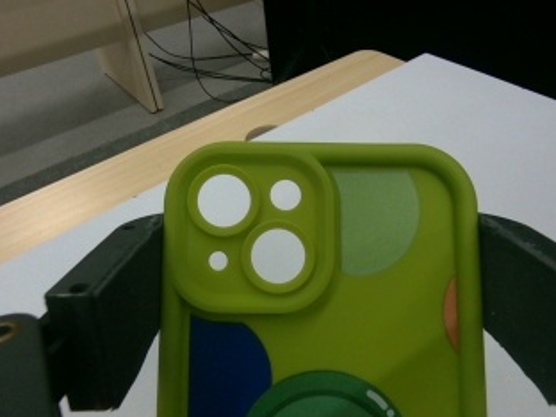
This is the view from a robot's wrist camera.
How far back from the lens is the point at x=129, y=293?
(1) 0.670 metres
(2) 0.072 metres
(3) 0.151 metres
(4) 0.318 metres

2

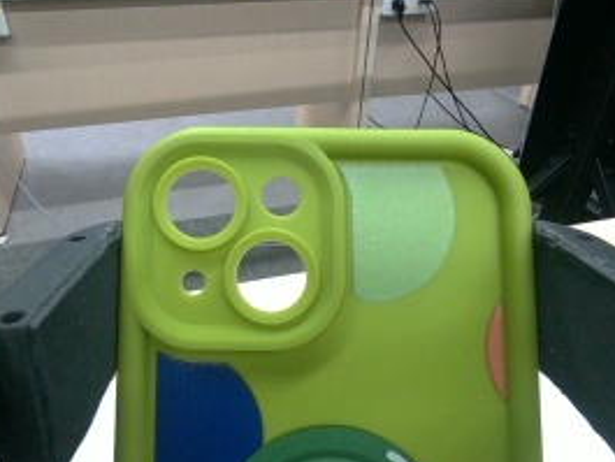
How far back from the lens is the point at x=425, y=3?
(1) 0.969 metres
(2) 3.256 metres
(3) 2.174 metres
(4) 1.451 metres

4

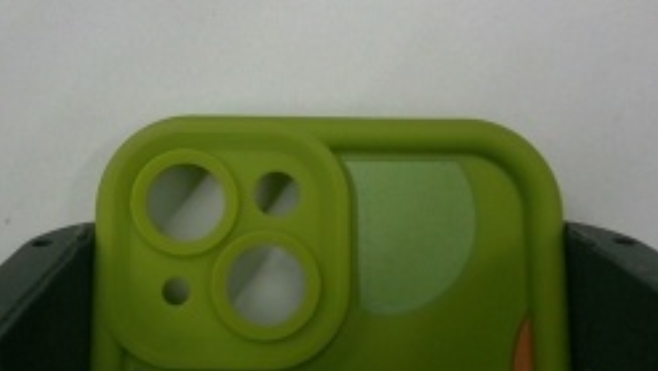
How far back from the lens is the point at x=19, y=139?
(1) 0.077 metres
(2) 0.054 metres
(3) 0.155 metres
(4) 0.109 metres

4

